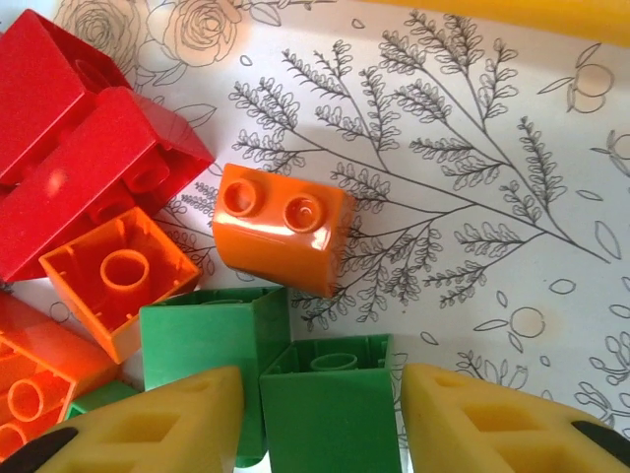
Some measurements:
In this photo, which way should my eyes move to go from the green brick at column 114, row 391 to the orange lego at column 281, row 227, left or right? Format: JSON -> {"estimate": "right"}
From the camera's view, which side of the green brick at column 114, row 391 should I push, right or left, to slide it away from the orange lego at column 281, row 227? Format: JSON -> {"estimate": "right"}
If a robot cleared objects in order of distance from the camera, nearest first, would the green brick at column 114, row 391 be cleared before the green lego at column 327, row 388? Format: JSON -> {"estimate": "no"}
